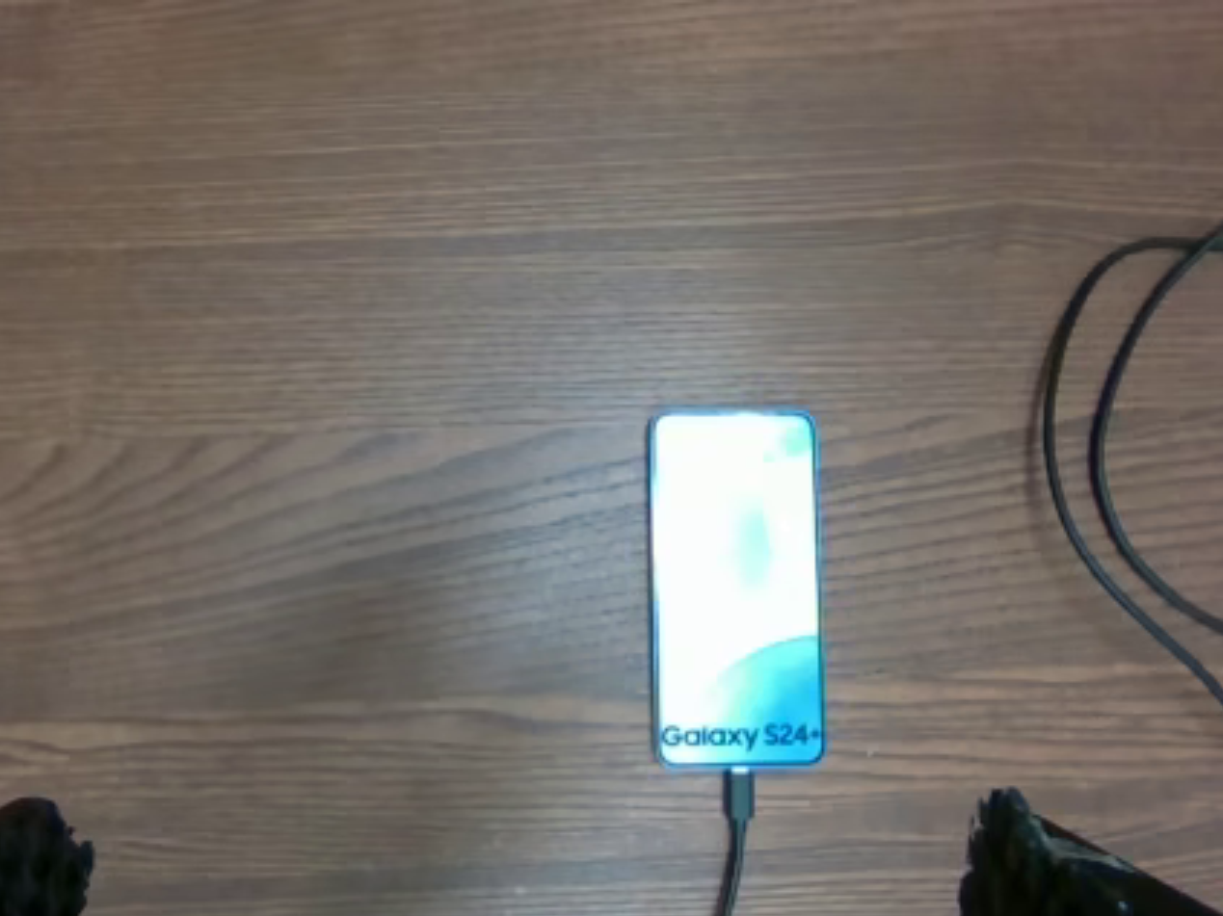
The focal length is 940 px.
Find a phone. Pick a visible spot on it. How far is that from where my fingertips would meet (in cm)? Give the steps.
Where the fingertips would meet: at (525, 854), depth ≈ 9.5 cm
Phone: at (735, 460), depth ≈ 41.9 cm
Forward = object depth - fingertip depth = 41.9 - 9.5 = 32.4 cm
Right of the fingertips ≈ 9.0 cm
Down from the fingertips ≈ -6.1 cm
Total distance = √(forward² + right² + down²) = √(32.4² + 9.0² + (-6.1)²) = 34.2 cm
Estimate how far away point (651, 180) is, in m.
0.440
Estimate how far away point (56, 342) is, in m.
0.422
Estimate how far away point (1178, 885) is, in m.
0.424
